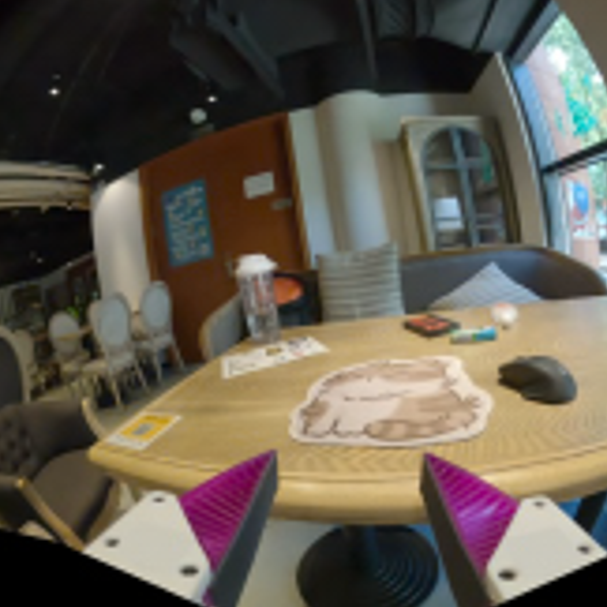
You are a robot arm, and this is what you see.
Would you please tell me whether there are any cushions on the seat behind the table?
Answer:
Yes, there are cushions on the seat.
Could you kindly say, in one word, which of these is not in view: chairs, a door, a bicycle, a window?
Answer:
Bicycle
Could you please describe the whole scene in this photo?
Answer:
The photo shows a light wooden table in what looks like a café, with several small items on it and a cushioned seat behind. A reddish-brown door, a glass-fronted cabinet and a window are in the background, with pale chairs off to the left. Two gripper fingers with magenta inner surfaces reach in from the bottom.
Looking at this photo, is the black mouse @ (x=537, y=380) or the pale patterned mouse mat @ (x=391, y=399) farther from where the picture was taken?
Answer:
The farther one is the pale patterned mouse mat.
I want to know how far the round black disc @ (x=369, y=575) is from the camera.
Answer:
Estimated at 0.76 metres.
